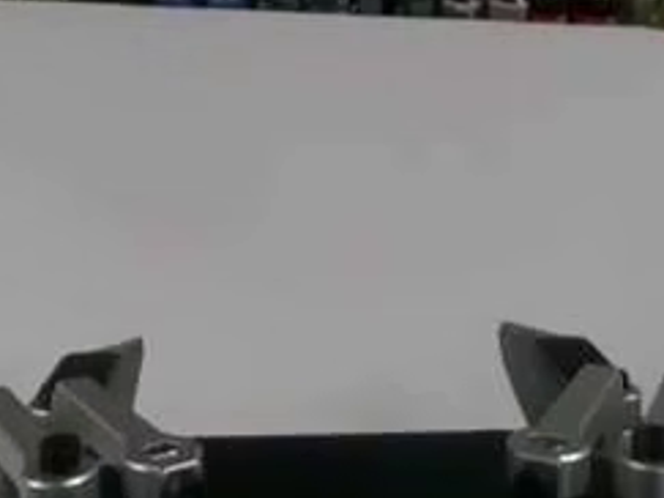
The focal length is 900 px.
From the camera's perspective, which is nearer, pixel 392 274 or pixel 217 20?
pixel 392 274

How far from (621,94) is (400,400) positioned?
31.0cm

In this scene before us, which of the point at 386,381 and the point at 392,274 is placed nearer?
the point at 386,381

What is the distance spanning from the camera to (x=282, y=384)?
0.323 metres

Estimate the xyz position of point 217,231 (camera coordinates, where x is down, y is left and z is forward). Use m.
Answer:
(-0.009, 0.051, 0.398)

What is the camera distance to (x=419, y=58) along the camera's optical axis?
56.8cm

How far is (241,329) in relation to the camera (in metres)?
0.346

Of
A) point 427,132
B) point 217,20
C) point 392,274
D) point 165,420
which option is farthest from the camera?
point 217,20

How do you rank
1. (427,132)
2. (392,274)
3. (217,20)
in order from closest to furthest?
(392,274) < (427,132) < (217,20)

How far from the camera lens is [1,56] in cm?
52.5

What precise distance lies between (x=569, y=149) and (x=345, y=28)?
0.190 metres

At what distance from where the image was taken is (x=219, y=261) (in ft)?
1.242

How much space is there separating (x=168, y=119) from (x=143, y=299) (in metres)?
0.153

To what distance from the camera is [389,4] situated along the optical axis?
1.392 meters

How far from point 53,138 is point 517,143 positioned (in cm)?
24.6

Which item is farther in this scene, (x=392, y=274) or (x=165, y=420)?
(x=392, y=274)

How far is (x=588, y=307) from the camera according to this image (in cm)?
37.4

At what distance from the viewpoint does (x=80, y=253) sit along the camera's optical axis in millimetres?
376

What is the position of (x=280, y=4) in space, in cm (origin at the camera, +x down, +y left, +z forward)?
(-36.7, 7.9, 131.3)

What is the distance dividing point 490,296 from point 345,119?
0.160 meters

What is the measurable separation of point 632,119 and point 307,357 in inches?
11.21

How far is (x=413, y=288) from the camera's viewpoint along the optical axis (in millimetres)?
376

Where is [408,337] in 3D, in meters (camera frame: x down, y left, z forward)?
(0.033, -0.029, 0.350)
